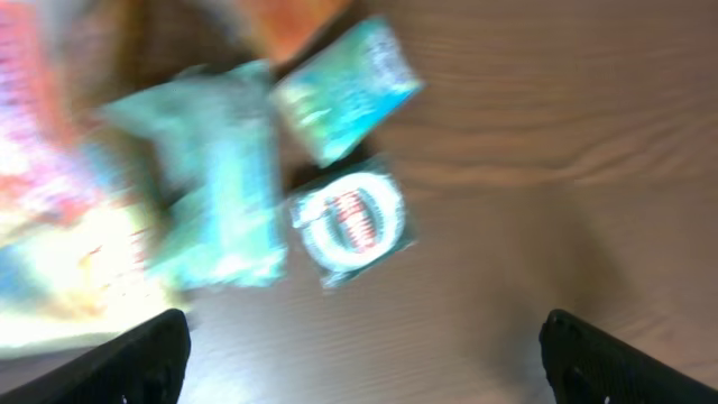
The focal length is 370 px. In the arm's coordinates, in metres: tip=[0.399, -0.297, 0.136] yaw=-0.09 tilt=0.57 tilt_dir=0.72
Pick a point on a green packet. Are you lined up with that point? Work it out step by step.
Green packet: pixel (352, 84)
Spot straight below the gripper: (273, 249)
Error right in the picture ≈ 0.040 m
Error up in the picture ≈ 0.093 m
Picture right, in the arm's axes = (cos(yaw), sin(yaw)) = (cos(-0.09), sin(-0.09)) = (0.996, -0.090)
Picture up, in the arm's axes = (-sin(yaw), cos(yaw)) = (0.090, 0.996)
Move = error right * picture right + error up * picture up = 0.040 * (0.996, -0.090) + 0.093 * (0.090, 0.996) = (0.048, 0.089) m
New position = tip + move = (0.399, -0.297) + (0.048, 0.089) = (0.447, -0.208) m
Distance to move = sqrt(0.048^2 + 0.089^2) = 0.101 m
Lined up (within 0.02 m)? 0.101 >= 0.02, so no
